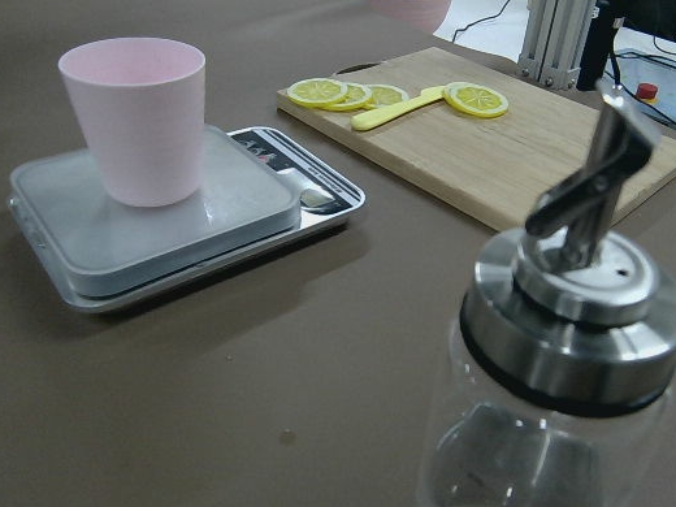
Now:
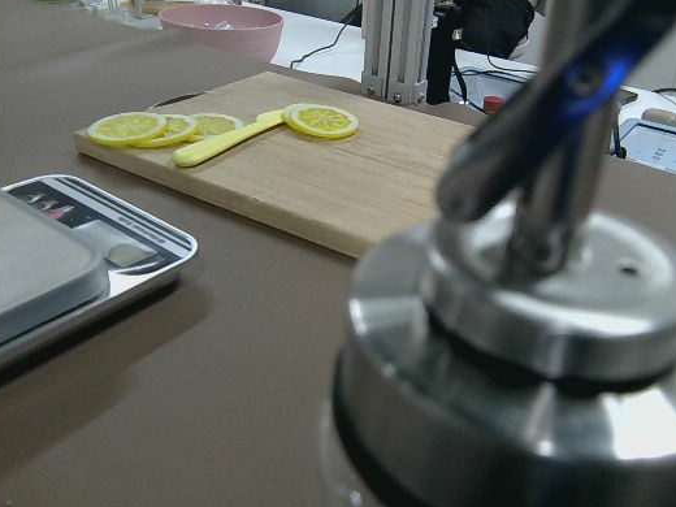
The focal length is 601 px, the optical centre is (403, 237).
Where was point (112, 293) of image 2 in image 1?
[302, 226]
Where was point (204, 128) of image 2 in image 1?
[377, 97]
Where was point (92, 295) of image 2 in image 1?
[289, 226]
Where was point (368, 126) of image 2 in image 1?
[517, 109]
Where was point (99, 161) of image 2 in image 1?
[293, 118]
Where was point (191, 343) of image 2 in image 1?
[353, 272]
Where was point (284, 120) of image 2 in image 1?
[443, 96]
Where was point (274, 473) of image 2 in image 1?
[405, 375]
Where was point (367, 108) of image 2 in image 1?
[518, 91]
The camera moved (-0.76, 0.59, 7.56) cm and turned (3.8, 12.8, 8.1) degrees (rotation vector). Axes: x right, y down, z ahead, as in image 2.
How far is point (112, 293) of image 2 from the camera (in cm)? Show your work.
Same point in image 1: (302, 226)
Lens distortion: small
Corrected for the turn = (302, 226) rotated by (-3.8, -12.8, -8.1) degrees = (158, 292)
Disparity in x = 158 - 112 = 46 px
Pixels from centre = 158 - 403 = -245 px
Depth = (focal length * move right - pixels from centre * move ahead) / disparity = (601 * (-0.76) - (-245) * 7.56) / 46 = (-456.76 - (-1852.2)) / 46 = 1395.44 / 46 = 30.3 cm
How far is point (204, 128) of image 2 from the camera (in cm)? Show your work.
Same point in image 1: (377, 97)
Lens distortion: small
Corrected for the turn = (377, 97) rotated by (-3.8, -12.8, -8.1) degrees = (223, 149)
Disparity in y = 149 - 128 = 21 px
Pixels from centre = 149 - 237 = -88 px
Depth = (focal length * move down - pixels from centre * move ahead) / disparity = (601 * 0.59 - (-88) * 7.56) / 21 = (354.59 - (-665.28)) / 21 = 1019.87 / 21 = 48.6 cm
